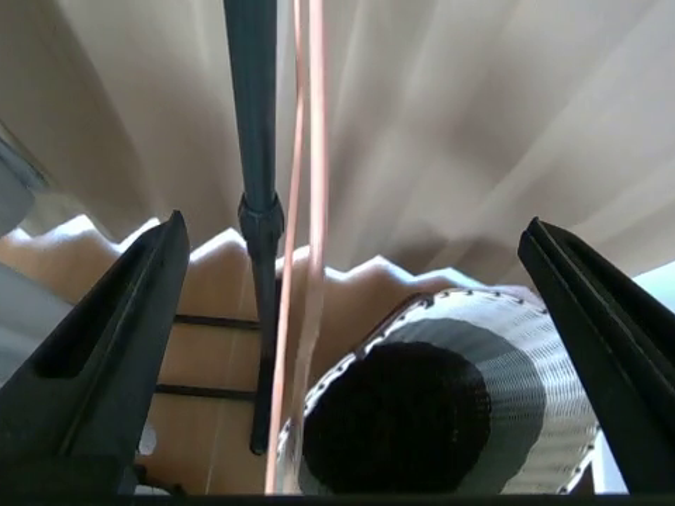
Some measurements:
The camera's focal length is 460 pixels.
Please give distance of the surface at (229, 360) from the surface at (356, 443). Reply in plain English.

The distance is about 33.9 cm.

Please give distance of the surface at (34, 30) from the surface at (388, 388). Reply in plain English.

The distance is about 90.7 cm.

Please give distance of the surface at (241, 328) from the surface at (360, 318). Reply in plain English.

The distance is about 29.0 cm.

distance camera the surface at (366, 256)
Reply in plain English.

It's roughly 114.9 cm from the lens.

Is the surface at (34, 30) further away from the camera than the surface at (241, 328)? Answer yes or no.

no

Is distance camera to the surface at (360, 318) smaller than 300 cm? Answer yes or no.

yes

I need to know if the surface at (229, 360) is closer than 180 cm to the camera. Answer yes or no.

yes

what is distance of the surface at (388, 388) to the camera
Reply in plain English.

Around 104.3 cm.

